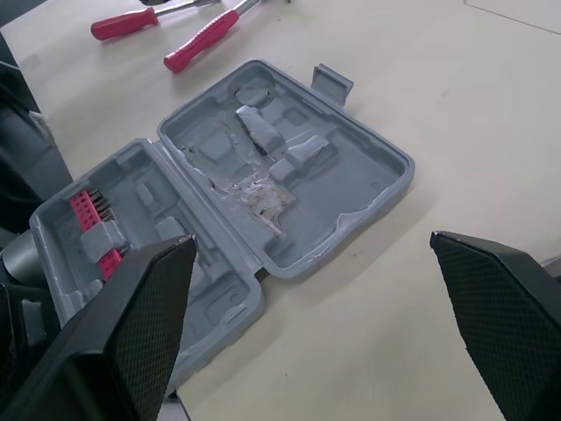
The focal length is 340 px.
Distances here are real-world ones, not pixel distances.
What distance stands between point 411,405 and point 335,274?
8.1 cm

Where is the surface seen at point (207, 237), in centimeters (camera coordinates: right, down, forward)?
(-5.3, 1.9, 24.5)

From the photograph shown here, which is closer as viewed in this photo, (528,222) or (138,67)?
(528,222)

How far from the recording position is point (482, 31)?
1.042 feet

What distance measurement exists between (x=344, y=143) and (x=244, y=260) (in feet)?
0.384

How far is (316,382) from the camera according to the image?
0.190 meters

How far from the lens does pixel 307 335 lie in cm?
20.5

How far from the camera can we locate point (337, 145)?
26.5cm

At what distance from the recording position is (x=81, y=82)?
1.390 feet

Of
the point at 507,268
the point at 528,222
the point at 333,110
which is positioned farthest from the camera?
the point at 333,110

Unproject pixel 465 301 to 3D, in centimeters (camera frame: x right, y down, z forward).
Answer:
(4.5, 2.2, 8.5)

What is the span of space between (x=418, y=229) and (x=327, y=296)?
2.88 inches

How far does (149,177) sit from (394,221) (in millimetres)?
203

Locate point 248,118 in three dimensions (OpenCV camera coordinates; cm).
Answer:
(-2.9, -7.9, 29.7)

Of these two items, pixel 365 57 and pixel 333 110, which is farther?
pixel 365 57

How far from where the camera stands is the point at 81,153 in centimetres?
35.1

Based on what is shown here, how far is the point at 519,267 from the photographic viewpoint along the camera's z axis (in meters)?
0.070

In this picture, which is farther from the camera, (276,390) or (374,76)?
(374,76)

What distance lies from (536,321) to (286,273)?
0.500 feet

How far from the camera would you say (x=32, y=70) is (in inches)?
18.50

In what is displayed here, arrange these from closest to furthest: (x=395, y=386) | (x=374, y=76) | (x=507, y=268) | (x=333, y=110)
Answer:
(x=507, y=268) < (x=395, y=386) < (x=333, y=110) < (x=374, y=76)

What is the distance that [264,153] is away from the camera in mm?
279

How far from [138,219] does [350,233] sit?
0.170m
